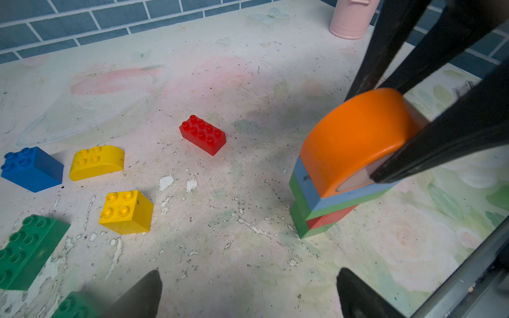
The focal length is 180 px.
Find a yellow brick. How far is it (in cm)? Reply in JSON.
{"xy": [126, 214], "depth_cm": 17.5}
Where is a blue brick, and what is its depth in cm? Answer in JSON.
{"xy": [129, 13], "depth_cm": 46.8}
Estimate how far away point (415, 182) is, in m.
0.242
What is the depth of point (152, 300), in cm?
8.3
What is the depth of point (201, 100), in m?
0.325
